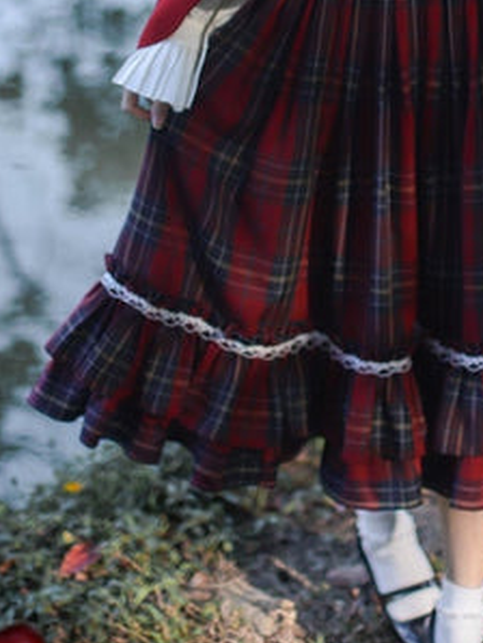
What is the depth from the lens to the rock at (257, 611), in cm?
255.1
